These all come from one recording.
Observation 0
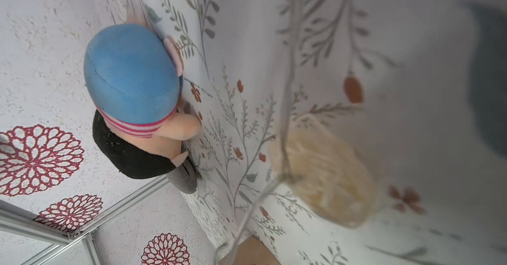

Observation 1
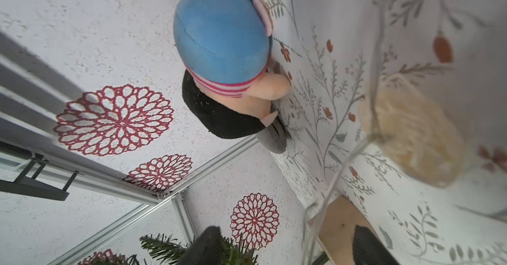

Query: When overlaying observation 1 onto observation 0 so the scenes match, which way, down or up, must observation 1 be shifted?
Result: down
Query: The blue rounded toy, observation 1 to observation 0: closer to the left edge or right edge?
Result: left edge
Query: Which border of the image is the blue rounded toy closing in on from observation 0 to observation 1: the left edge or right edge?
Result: right edge
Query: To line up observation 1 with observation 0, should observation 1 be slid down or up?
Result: down
